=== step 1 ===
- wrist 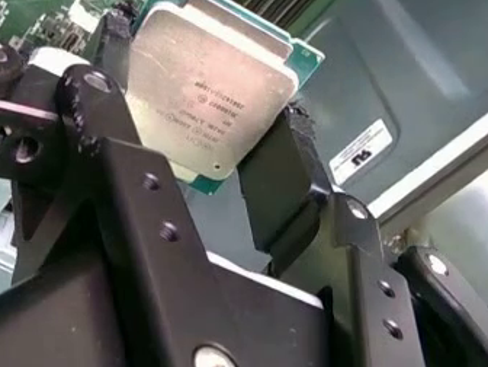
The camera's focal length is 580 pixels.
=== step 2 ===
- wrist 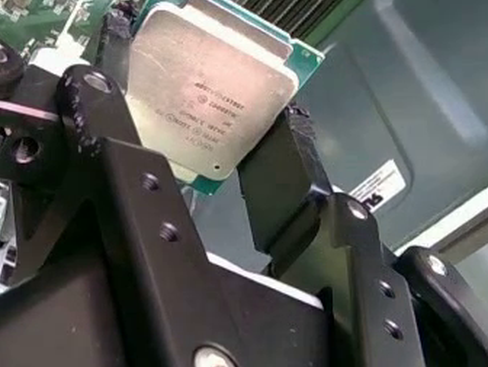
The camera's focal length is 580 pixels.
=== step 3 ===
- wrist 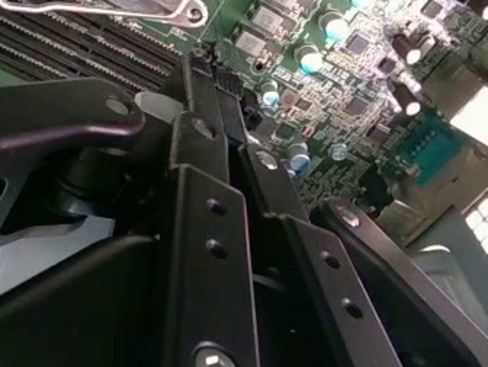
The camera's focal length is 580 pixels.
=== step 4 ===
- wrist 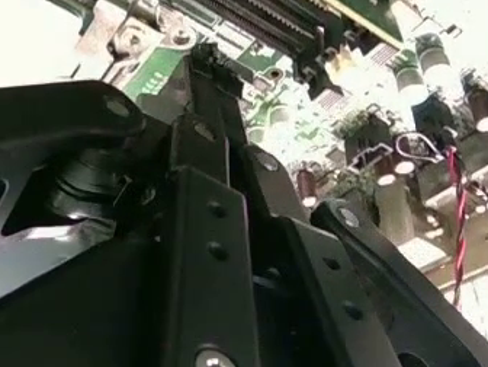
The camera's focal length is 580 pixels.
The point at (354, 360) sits 0.078 m from the camera.
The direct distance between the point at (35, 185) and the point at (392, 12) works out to 0.093 m.
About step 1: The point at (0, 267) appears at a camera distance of 0.317 m.
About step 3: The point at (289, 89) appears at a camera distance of 0.225 m.
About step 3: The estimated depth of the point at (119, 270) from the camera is 0.082 m.
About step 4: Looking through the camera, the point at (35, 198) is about 0.100 m away.
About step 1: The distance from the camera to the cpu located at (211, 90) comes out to 0.148 m.
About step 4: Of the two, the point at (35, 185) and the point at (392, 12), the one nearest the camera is the point at (35, 185).
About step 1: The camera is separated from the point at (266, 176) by 0.150 m.
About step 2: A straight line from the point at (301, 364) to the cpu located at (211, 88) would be 0.079 m long.
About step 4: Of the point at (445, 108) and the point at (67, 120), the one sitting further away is the point at (445, 108).
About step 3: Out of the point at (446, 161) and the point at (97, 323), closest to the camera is the point at (97, 323).
